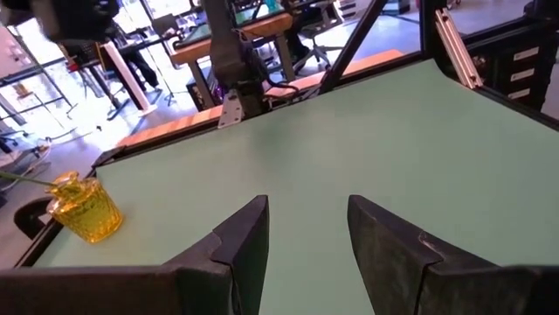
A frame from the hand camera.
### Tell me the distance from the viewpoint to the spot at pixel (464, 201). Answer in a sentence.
The camera sees the spot at pixel (464, 201) at a depth of 28.7cm.

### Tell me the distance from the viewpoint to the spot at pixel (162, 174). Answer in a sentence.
The camera sees the spot at pixel (162, 174) at a depth of 51.9cm.

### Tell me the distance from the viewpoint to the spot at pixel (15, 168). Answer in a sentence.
The camera sees the spot at pixel (15, 168) at a depth of 318.7cm.

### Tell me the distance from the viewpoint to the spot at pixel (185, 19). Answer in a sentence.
The camera sees the spot at pixel (185, 19) at a depth of 355.5cm.

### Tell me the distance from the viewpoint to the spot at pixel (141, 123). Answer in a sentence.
The camera sees the spot at pixel (141, 123) at a depth of 338.1cm.

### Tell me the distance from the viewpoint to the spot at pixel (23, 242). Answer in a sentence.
The camera sees the spot at pixel (23, 242) at a depth of 207.3cm.

